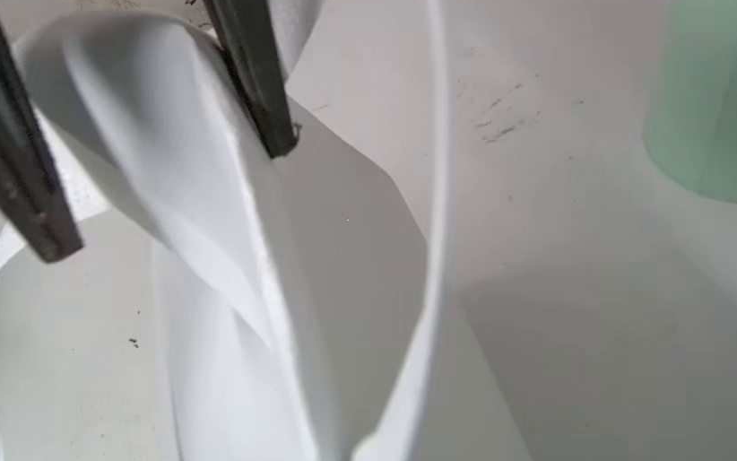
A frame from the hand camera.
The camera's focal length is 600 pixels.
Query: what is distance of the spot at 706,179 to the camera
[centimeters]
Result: 39.4cm
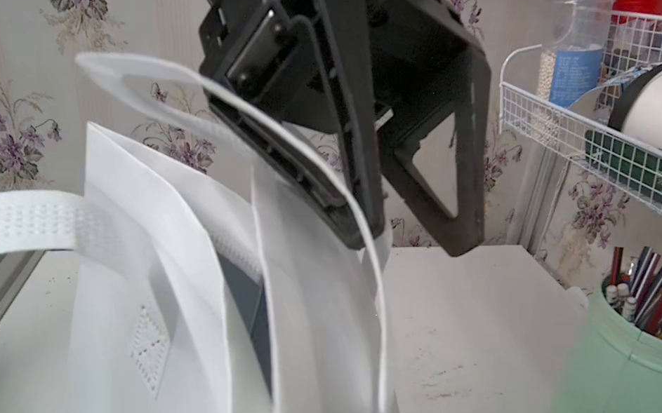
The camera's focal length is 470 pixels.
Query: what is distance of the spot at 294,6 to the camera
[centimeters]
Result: 15.5cm
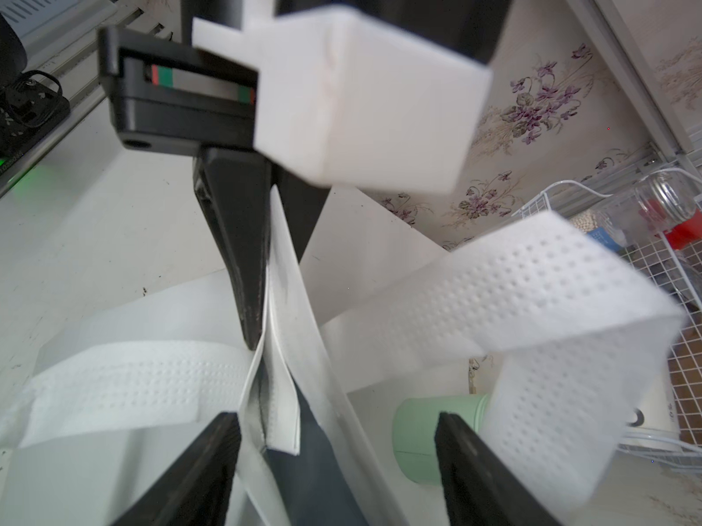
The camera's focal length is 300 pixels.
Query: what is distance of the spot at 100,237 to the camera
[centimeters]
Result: 30.1cm
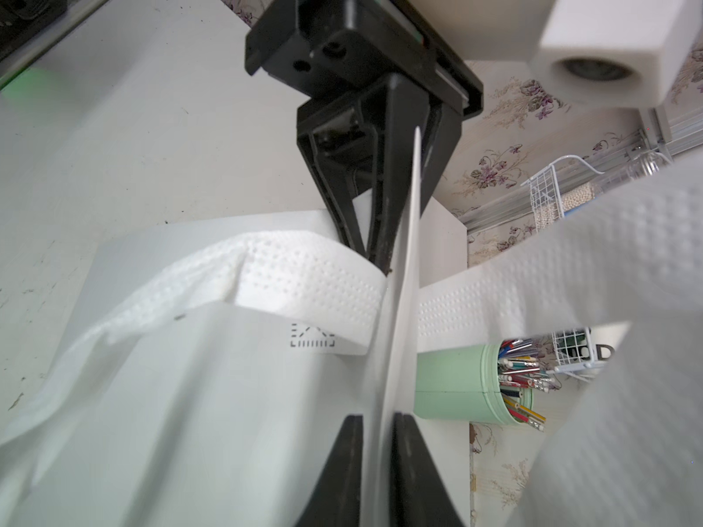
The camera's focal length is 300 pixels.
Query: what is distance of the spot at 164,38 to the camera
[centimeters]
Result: 37.1cm
